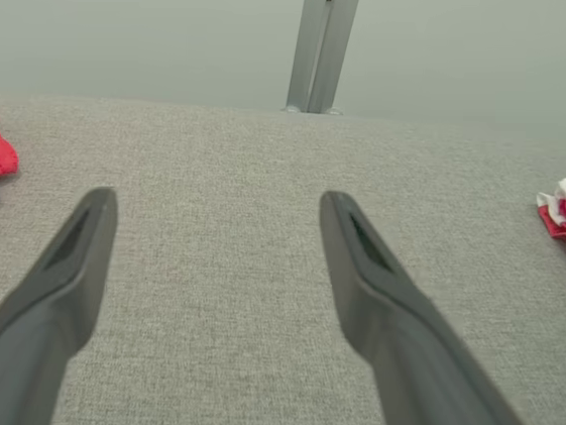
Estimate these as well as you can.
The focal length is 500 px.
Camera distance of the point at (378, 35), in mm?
750 millimeters

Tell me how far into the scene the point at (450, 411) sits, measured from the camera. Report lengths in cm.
6.8 centimeters

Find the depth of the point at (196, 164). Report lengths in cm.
34.7 centimeters

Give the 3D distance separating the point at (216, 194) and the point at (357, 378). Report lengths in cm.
14.4 centimeters

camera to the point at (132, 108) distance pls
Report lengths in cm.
42.0 centimeters

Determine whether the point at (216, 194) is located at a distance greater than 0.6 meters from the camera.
No

